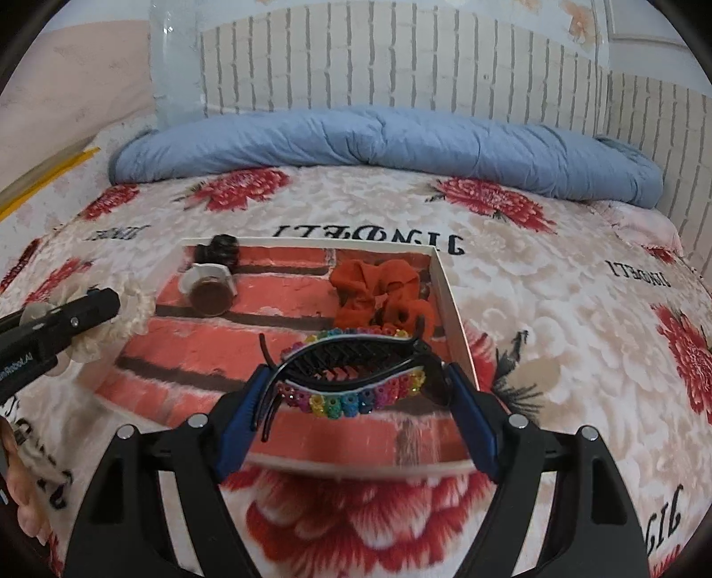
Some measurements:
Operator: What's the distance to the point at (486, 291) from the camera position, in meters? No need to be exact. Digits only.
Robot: 0.30
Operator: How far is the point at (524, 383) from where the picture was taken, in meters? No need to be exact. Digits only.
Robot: 0.20
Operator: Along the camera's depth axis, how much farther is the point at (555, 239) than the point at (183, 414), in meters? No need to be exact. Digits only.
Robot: 0.23
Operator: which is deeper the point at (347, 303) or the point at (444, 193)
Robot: point at (444, 193)
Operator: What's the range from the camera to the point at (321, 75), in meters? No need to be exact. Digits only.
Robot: 0.81
